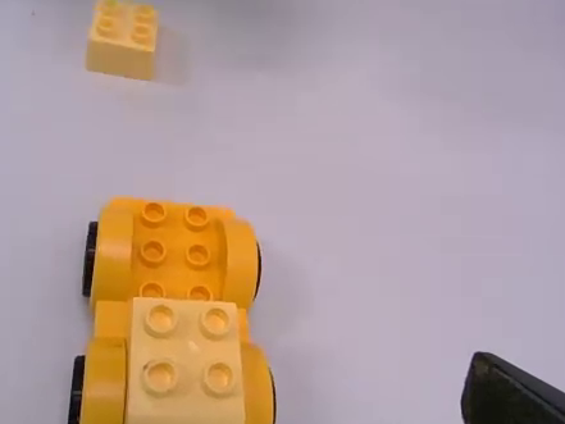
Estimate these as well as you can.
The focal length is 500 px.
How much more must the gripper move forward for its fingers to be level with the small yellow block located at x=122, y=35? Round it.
about 7 in
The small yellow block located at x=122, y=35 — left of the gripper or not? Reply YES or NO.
YES
